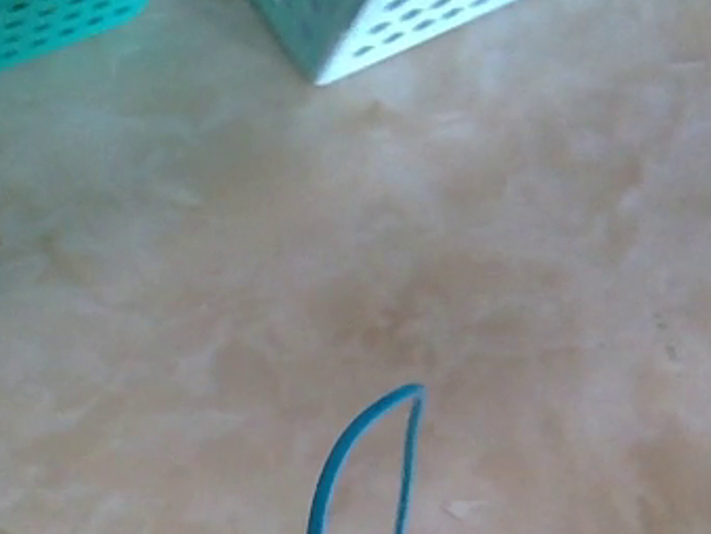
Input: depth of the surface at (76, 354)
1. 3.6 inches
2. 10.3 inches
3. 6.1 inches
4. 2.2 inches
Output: 2.
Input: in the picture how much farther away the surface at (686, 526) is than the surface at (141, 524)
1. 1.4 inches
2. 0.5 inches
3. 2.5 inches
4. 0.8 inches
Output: 3.
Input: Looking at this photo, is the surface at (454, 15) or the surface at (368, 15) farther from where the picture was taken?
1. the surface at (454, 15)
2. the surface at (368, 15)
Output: 1.
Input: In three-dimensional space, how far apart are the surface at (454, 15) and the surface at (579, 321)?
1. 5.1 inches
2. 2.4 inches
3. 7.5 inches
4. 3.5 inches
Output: 1.
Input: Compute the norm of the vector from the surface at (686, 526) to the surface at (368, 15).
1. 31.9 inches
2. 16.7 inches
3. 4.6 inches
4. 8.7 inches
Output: 4.
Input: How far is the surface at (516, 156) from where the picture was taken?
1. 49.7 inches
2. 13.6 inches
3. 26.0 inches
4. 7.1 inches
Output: 2.
